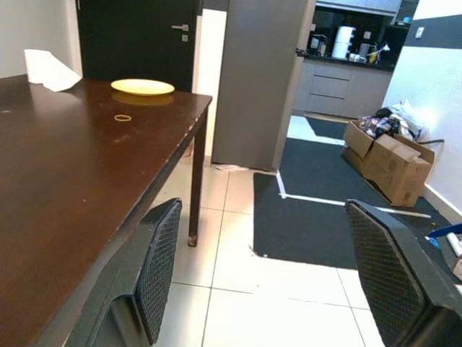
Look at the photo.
<question>Let me know the depth of the white napkin near (45, 70). (in centimeters) Tell me briefly.</question>
<answer>From the viewpoint of this photo, the white napkin near (45, 70) is 84.5 cm away.</answer>
<question>From this photo, how wide is the white napkin near (45, 70) (centimeters)? Tell me briefly.</question>
<answer>The white napkin near (45, 70) has a width of 9.3 cm.</answer>
<question>how long is the white napkin near (45, 70)
(in centimeters) Tell me briefly.</question>
<answer>The overall length of the white napkin near (45, 70) works out to 15.8 cm.</answer>
